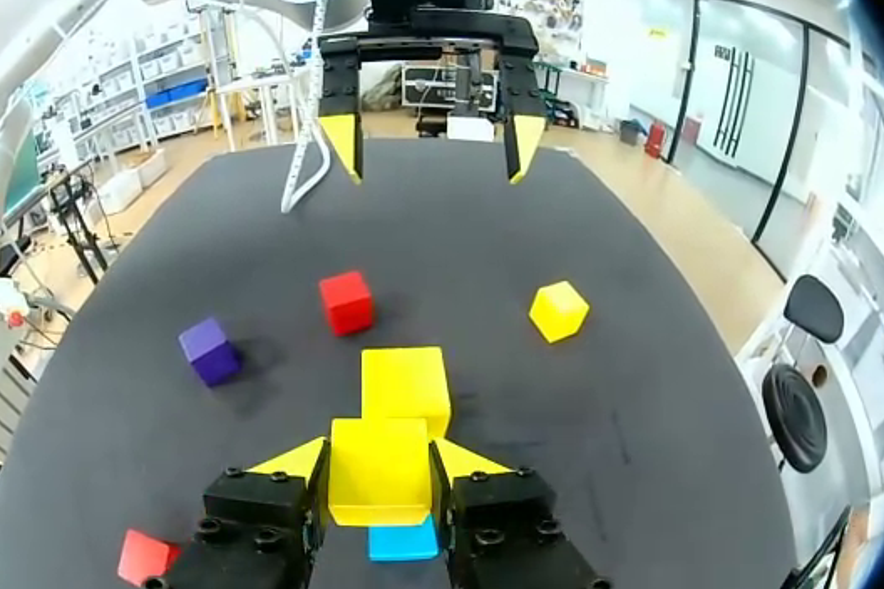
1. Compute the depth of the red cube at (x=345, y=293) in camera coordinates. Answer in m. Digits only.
0.24
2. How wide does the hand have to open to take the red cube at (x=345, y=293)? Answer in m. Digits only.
0.03
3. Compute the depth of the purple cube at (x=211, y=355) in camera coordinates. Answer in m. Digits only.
0.21
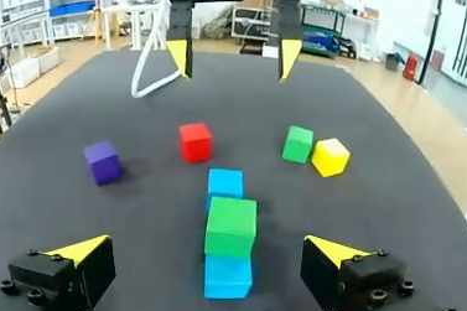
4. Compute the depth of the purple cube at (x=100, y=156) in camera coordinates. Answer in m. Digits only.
0.24
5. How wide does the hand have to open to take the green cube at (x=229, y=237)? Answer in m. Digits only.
0.03
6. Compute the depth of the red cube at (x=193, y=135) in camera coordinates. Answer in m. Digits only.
0.28
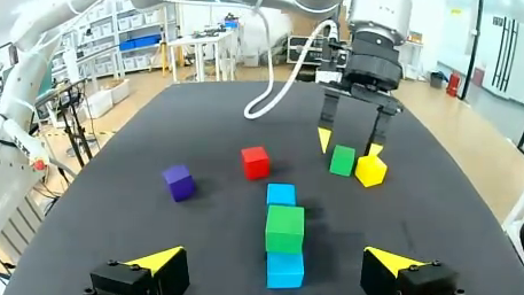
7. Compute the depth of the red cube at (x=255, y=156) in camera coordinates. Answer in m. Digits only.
0.32
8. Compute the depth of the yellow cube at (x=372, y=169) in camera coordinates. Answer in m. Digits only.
0.31
